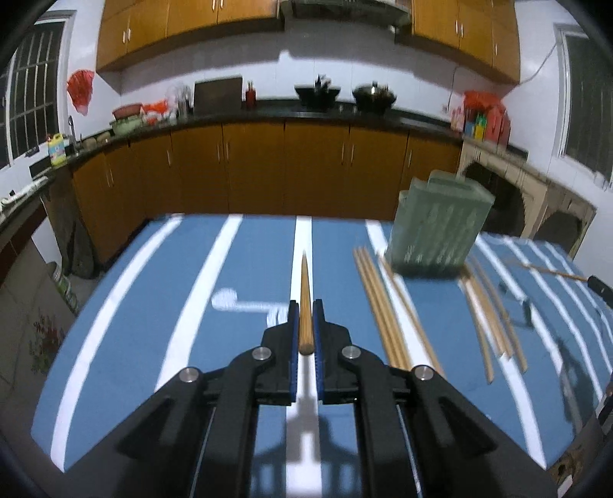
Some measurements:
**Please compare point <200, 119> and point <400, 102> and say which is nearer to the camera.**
point <200, 119>

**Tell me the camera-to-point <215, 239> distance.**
38.4 centimeters

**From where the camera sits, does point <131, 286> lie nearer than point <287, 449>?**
no

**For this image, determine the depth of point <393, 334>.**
24.4 centimeters

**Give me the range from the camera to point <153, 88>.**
142.6 centimeters

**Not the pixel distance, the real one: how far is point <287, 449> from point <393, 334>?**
16.8 centimeters

